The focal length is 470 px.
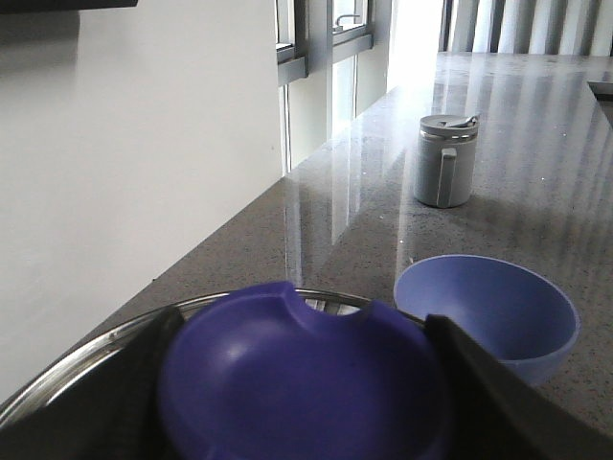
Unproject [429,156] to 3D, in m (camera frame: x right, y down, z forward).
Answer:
(0.176, -0.078, 0.679)

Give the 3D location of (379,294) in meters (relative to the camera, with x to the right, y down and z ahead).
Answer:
(0.080, 0.092, 0.516)

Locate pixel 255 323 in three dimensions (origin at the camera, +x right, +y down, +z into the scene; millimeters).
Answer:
(-11, 24, 99)

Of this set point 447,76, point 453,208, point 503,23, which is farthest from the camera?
point 503,23

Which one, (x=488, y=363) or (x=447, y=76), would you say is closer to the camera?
(x=488, y=363)

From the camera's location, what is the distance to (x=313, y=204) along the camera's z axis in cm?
72.1

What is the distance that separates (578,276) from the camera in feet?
1.76

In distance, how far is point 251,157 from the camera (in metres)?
0.71

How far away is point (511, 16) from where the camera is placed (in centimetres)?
206.1

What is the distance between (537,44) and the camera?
2067 millimetres

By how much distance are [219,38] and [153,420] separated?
0.56 m

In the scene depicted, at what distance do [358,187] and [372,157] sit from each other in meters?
0.14

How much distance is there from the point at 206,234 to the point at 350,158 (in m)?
0.37

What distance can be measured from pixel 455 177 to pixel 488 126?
0.46 meters

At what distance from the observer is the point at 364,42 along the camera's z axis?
2107mm

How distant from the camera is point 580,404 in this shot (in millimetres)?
380

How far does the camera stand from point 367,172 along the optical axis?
83.7 cm

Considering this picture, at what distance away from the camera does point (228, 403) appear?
0.279ft

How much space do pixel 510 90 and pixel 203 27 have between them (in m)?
1.11

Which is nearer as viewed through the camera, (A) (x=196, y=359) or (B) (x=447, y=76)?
(A) (x=196, y=359)

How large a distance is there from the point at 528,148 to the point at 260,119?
21.69 inches

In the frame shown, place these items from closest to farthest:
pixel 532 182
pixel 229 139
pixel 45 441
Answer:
pixel 45 441
pixel 229 139
pixel 532 182

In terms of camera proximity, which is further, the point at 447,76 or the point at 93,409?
the point at 447,76
